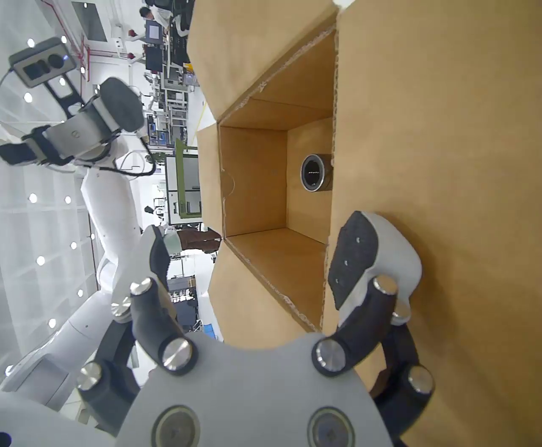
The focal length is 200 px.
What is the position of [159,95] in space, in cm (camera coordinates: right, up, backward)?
(-269.3, 330.6, -525.5)

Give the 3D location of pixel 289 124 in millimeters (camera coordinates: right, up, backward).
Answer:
(53, 178, -376)

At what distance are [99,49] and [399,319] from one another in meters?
8.42

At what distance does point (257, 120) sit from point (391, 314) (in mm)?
350

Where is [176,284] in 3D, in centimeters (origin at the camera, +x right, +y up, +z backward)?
(-214.0, -166.5, -515.9)

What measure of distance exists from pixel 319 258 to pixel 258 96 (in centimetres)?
24.4

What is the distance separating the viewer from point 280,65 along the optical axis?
6.60 inches

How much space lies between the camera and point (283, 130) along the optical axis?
0.43m

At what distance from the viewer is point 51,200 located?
4720 millimetres

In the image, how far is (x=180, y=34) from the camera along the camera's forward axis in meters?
3.63

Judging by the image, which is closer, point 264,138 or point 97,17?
point 264,138

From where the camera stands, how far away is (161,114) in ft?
18.45

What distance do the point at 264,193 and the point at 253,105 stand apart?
0.664 ft

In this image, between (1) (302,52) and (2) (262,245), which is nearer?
(1) (302,52)

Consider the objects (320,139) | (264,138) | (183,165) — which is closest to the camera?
(320,139)

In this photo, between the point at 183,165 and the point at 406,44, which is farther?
the point at 183,165

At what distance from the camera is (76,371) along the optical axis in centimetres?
42.5

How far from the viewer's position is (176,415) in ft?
0.16

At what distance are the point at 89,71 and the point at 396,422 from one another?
332.89 inches

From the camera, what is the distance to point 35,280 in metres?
3.99

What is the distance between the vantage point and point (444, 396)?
83 millimetres

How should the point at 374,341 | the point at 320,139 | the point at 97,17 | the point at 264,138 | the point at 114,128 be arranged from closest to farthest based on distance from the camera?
the point at 374,341
the point at 114,128
the point at 320,139
the point at 264,138
the point at 97,17

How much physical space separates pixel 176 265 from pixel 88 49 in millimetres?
6555
